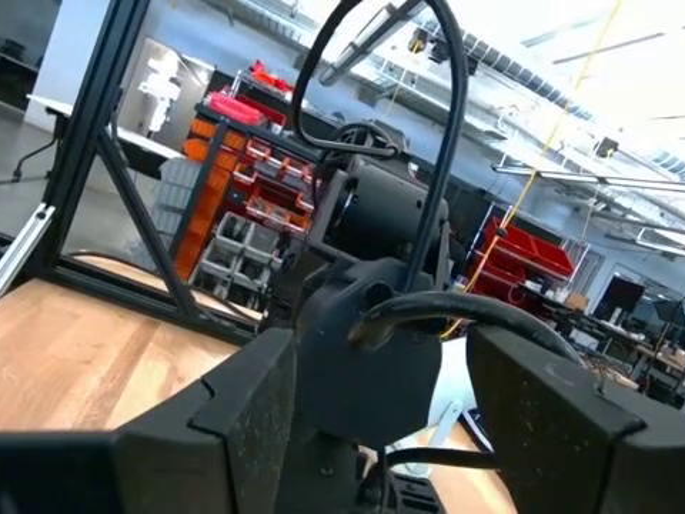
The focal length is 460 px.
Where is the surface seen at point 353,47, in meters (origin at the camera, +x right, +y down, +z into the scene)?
(0.098, -1.972, 4.347)

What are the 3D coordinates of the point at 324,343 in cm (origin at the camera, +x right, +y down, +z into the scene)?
(-0.7, 3.4, 18.3)

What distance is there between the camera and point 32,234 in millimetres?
596

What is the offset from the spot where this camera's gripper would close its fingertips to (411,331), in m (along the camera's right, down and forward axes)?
(0.019, 0.012, 0.079)

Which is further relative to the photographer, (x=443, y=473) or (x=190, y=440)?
(x=443, y=473)

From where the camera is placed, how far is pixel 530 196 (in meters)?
5.150

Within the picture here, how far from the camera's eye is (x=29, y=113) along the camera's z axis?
4.966 m

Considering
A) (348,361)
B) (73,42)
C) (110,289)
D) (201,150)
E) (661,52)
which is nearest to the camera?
(348,361)

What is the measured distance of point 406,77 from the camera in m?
4.904

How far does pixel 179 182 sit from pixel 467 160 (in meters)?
3.420

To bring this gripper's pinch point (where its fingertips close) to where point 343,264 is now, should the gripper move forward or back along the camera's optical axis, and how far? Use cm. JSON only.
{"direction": "forward", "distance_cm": 11.5}

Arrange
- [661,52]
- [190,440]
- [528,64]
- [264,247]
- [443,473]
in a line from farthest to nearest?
[528,64] → [661,52] → [264,247] → [443,473] → [190,440]

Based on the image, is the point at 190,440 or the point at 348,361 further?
the point at 348,361

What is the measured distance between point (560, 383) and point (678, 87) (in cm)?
526.7

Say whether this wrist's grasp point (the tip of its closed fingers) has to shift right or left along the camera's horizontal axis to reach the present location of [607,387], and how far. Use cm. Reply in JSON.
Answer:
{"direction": "right", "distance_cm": 3.2}

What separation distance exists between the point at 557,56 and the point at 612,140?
1195 mm

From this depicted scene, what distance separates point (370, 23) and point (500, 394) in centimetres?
434.6

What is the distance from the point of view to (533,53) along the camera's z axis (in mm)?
4399

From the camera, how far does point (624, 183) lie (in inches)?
199.35

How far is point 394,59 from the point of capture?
4.784 metres

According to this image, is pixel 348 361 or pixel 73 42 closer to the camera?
pixel 348 361

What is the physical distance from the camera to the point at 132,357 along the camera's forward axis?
0.561 meters

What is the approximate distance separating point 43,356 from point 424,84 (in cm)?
494.1

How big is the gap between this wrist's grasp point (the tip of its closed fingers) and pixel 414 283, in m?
0.096

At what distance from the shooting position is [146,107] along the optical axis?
445.7 centimetres

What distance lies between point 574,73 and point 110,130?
485.6cm

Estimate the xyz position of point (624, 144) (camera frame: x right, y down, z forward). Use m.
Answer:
(3.003, -1.193, 4.908)
